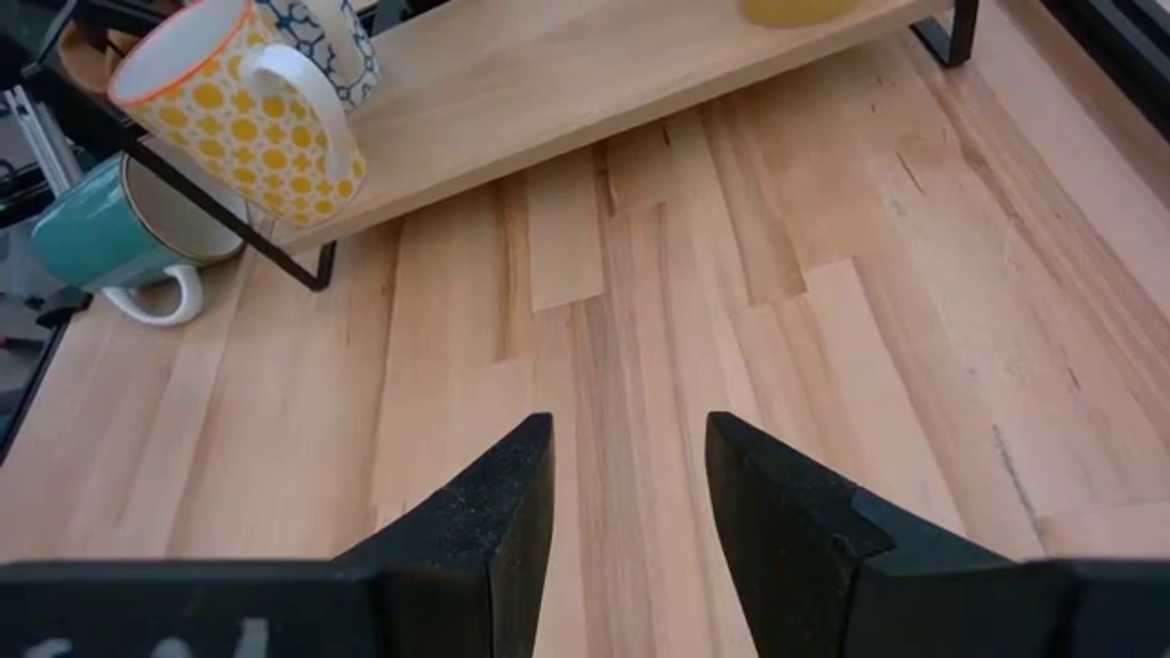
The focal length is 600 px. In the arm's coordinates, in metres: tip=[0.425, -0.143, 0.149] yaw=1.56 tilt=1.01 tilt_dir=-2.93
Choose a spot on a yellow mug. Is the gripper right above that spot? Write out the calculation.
Yellow mug: at (222, 90)
Going straight down, the gripper lands at: (739, 590)
Error right in the picture ~ -0.187 m
Error up in the picture ~ 0.202 m
Picture right, in the arm's axes = (cos(yaw), sin(yaw)) = (cos(1.56), sin(1.56)) = (0.011, 1.000)
Picture up, in the arm's axes = (-sin(yaw), cos(yaw)) = (-1.000, 0.011)
Move = error right * picture right + error up * picture up = -0.187 * (0.011, 1.000) + 0.202 * (-1.000, 0.011) = (-0.204, -0.185) m
Target = tip + move = (0.425, -0.143) + (-0.204, -0.185) = (0.221, -0.328) m
Length of the move = sqrt((-0.204)**2 + (-0.185)**2) = 0.275 m
Lined up (within 0.02 m)? 0.275 >= 0.02, so no
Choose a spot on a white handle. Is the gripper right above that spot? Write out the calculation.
White handle: at (185, 273)
Going straight down, the gripper lands at: (739, 590)
Error right in the picture ~ -0.351 m
Error up in the picture ~ 0.228 m
Picture right, in the arm's axes = (cos(yaw), sin(yaw)) = (cos(1.56), sin(1.56)) = (0.011, 1.000)
Picture up, in the arm's axes = (-sin(yaw), cos(yaw)) = (-1.000, 0.011)
Move = error right * picture right + error up * picture up = -0.351 * (0.011, 1.000) + 0.228 * (-1.000, 0.011) = (-0.232, -0.348) m
Target = tip + move = (0.425, -0.143) + (-0.232, -0.348) = (0.193, -0.491) m
Length of the move = sqrt((-0.232)**2 + (-0.348)**2) = 0.418 m
Lined up (within 0.02 m)? 0.418 >= 0.02, so no
